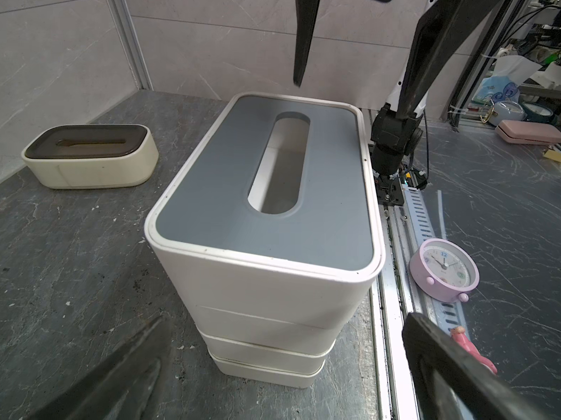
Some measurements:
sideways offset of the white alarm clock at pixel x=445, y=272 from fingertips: right: 23.2 centimetres
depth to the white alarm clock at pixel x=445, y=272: 35.5 centimetres
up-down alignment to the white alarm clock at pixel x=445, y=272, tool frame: down: 16.5 centimetres
